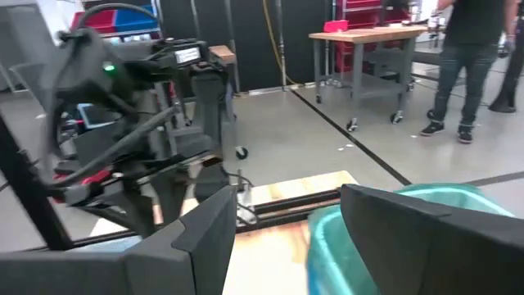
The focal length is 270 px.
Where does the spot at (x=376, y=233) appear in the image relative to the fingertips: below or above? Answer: below
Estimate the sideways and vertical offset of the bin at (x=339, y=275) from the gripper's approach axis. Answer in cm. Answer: 4.7 right, 10.4 down
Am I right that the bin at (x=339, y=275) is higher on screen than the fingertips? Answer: no
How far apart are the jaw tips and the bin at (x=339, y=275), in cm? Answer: 12.8
